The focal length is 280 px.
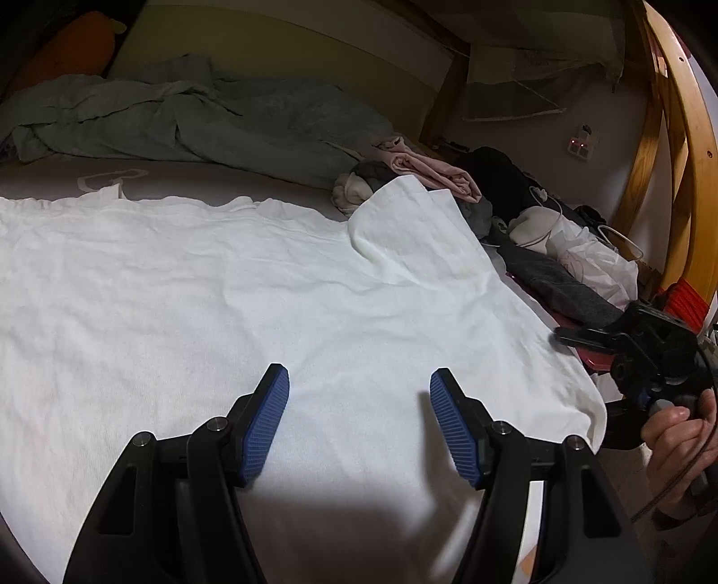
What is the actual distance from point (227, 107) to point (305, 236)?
0.538 meters

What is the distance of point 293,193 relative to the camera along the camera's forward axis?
395 mm

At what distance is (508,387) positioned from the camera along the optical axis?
0.486 ft

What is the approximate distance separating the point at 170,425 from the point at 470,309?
0.210 meters

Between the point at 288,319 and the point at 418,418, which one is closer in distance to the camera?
the point at 418,418

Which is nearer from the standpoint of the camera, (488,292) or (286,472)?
(286,472)

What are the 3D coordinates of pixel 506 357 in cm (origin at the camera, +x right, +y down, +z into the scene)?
(10.5, 4.1, 17.0)

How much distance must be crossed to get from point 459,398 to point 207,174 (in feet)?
1.429

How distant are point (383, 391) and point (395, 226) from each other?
0.513ft

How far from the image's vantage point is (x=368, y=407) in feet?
0.367

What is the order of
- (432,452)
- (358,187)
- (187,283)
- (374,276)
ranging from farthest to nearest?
(358,187), (374,276), (187,283), (432,452)

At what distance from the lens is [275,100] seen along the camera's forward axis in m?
0.616

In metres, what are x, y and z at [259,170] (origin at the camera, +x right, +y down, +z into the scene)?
(-0.176, -0.230, 0.435)

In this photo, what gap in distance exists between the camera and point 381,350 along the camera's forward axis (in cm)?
14.3

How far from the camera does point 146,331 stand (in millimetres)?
93

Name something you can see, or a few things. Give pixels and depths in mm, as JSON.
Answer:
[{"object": "white garment", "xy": [269, 292], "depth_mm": 152}, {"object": "bed", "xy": [202, 180], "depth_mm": 321}]

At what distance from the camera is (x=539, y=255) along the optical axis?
0.436m

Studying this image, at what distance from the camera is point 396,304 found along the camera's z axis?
0.610 feet
